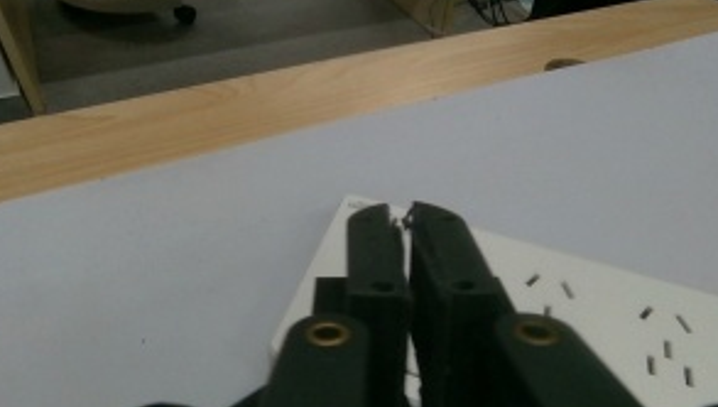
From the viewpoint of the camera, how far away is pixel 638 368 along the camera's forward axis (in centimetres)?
18.9

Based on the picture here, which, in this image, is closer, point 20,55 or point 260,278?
point 260,278

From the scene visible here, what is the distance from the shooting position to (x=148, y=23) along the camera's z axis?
1.649m

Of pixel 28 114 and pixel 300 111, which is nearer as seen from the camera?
pixel 300 111

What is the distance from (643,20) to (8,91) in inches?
51.16

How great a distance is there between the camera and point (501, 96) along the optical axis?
0.350 meters

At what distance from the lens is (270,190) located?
0.897 feet

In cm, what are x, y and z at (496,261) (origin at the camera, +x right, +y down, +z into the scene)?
(5.6, 2.4, 21.8)

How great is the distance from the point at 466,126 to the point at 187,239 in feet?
0.579

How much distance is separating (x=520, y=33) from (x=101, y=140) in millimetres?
344

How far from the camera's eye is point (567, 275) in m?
0.216

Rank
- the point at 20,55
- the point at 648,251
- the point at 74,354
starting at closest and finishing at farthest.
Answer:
the point at 74,354
the point at 648,251
the point at 20,55

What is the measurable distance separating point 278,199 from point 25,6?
1.776 m

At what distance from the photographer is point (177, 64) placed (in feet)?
4.899

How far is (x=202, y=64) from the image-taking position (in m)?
1.502

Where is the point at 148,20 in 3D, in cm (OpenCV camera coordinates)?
(-65.9, -57.0, 165.7)

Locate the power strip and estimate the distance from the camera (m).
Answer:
(608, 317), 0.203 m

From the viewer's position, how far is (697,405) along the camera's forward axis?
0.180 m
